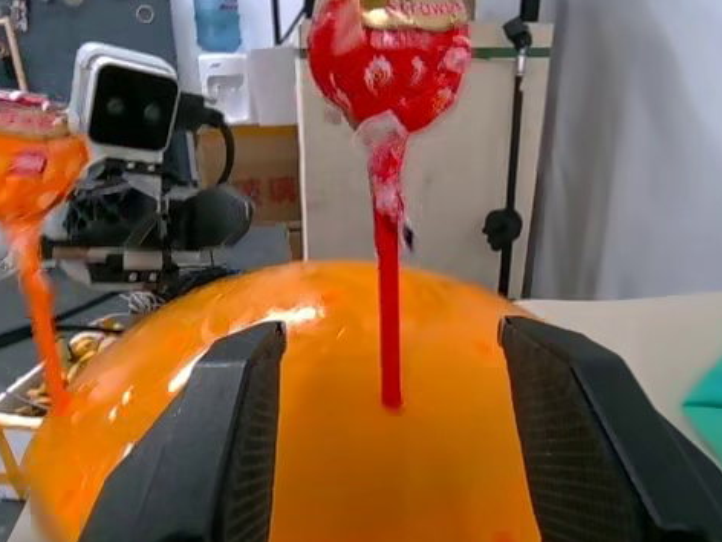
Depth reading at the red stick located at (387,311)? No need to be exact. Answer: The camera depth at the red stick located at (387,311) is 0.10 metres.
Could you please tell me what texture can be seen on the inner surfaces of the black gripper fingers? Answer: A fine ridged or grid-like texture
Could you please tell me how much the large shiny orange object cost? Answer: I can't tell its price from the photo
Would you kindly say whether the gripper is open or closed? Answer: It is open
